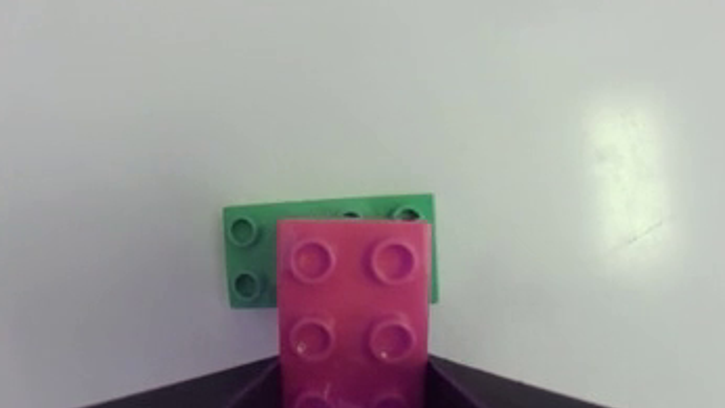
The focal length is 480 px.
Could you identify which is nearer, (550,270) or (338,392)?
(338,392)

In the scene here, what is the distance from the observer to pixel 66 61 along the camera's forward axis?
0.171 m

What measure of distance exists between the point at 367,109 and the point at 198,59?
0.217 feet

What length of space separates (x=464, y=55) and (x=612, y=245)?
0.080m

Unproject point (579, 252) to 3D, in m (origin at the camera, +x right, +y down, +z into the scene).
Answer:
(0.071, 0.015, 0.144)

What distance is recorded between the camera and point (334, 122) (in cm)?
15.5

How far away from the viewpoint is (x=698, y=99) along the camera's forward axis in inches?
5.45

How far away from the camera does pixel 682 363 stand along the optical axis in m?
0.138

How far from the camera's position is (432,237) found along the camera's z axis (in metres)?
0.148

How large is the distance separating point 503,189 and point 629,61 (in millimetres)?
66

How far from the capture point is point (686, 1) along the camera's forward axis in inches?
5.47

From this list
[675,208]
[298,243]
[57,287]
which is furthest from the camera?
[57,287]

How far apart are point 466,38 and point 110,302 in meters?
0.163

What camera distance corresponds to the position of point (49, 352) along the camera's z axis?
171 millimetres

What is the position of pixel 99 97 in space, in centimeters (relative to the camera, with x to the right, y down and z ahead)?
(-10.5, -4.5, 16.8)

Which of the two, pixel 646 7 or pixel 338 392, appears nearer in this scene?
pixel 338 392

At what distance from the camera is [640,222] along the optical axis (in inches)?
5.57
